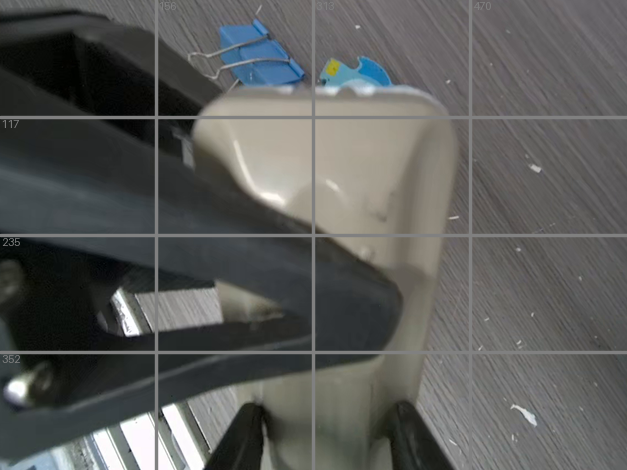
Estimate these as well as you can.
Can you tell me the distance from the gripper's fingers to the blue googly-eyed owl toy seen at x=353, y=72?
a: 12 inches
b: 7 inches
b
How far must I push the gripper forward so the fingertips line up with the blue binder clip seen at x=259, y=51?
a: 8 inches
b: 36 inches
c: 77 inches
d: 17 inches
a
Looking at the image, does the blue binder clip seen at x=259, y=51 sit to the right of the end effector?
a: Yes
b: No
b
